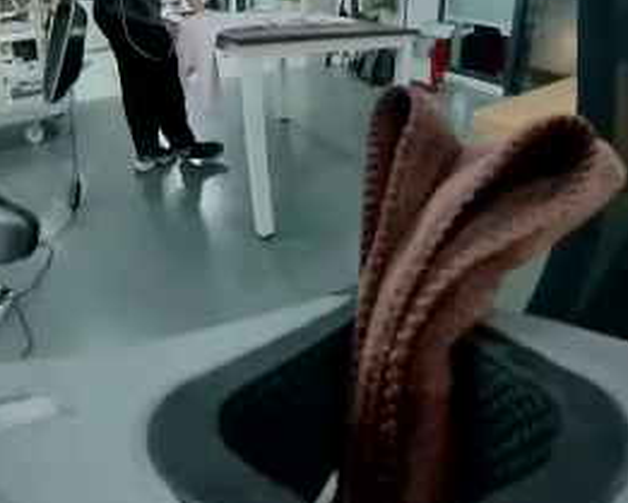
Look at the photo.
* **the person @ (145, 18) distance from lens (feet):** 4.2
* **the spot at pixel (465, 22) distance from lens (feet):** 9.1
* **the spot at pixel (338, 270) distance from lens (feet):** 4.3
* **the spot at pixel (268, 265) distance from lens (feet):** 4.4
